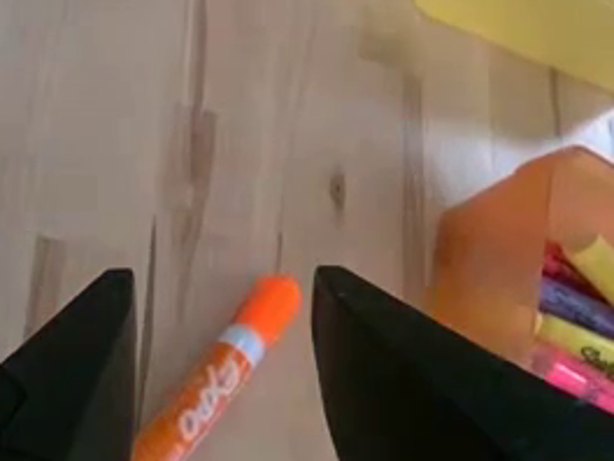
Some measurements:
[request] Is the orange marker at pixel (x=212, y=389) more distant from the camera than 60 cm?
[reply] No
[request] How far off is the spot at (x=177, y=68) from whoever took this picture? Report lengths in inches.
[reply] 12.0 in
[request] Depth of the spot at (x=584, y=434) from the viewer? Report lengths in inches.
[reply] 2.7 in
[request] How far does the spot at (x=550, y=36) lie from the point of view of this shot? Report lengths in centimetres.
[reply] 39.9 cm
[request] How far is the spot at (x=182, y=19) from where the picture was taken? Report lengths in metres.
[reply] 0.310 m
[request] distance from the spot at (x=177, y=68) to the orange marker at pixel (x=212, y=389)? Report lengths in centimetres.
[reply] 12.8 cm
